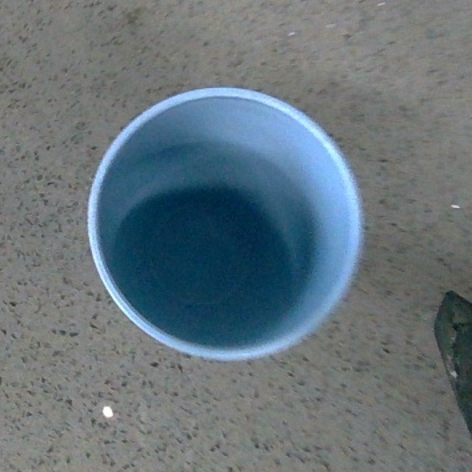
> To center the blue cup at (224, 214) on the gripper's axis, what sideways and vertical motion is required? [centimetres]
It's 2.1 centimetres to the right and 6.2 centimetres down.
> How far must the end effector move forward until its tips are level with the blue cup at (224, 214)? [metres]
It's 0.136 metres.
